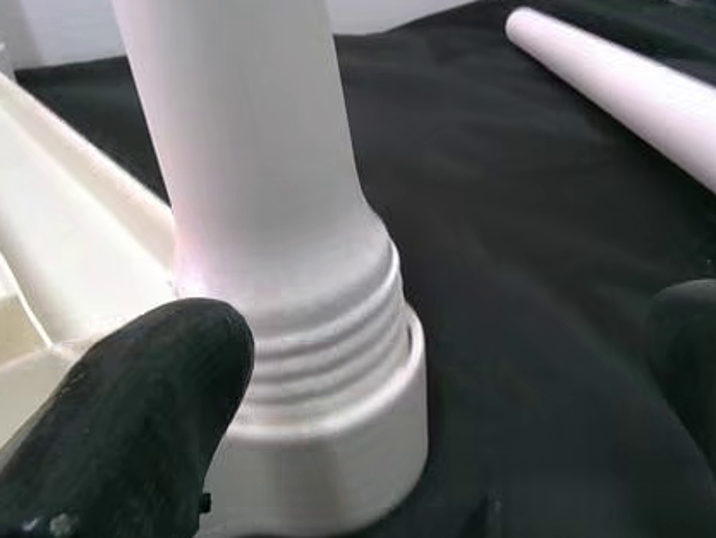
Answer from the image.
**depth of the spot at <363, 373>
In centimetres, please.**
12.4

**depth of the spot at <232, 158>
In centimetres, please.**
10.6

**depth of the spot at <476, 205>
In centimetres, please.**
25.1

**depth of the spot at <2, 47>
In centimetres, please.**
49.6

**depth of the spot at <289, 451>
In centimetres, please.**
12.3

**depth of the spot at <145, 33>
In centimetres, please.**
9.8

